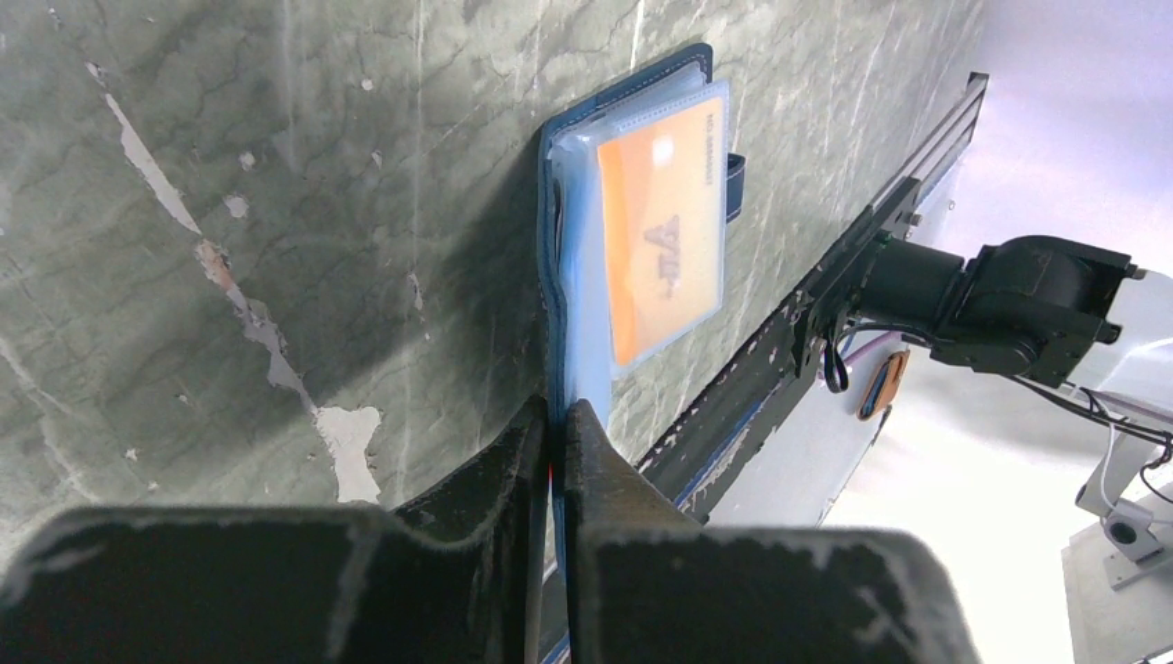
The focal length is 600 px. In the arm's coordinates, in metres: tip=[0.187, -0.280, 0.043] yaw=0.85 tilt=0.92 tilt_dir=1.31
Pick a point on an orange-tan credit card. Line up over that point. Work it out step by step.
Orange-tan credit card: pixel (661, 165)
Going straight down, the gripper lands at: (458, 350)
Error right in the picture: about 0.076 m
Error up in the picture: about 0.041 m
Picture right, in the arm's axes = (cos(yaw), sin(yaw)) = (cos(0.85), sin(0.85)) = (0.660, 0.751)
Picture up, in the arm's axes = (-sin(yaw), cos(yaw)) = (-0.751, 0.660)
Move = error right * picture right + error up * picture up = 0.076 * (0.660, 0.751) + 0.041 * (-0.751, 0.660) = (0.019, 0.084) m
Goal = tip + move = (0.187, -0.280) + (0.019, 0.084) = (0.206, -0.196) m
Distance to move = sqrt(0.019^2 + 0.084^2) = 0.086 m
Lined up before moving (within 0.02 m)? 0.086 >= 0.02, so no
